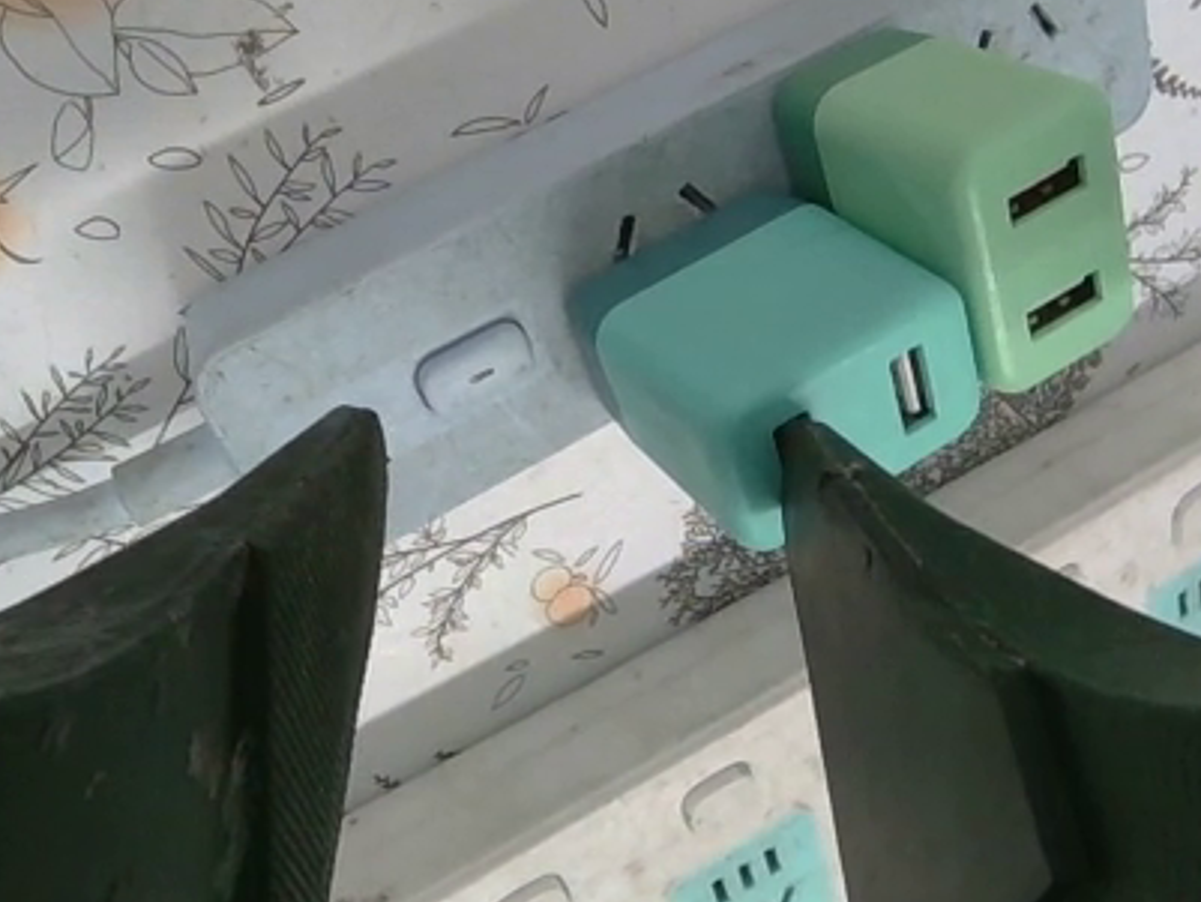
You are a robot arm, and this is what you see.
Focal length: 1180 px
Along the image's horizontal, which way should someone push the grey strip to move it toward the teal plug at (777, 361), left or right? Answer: right
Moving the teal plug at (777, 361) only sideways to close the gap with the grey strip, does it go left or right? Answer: left
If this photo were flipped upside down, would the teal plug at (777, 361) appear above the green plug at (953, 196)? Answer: yes
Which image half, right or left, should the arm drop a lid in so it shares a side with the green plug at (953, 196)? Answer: right
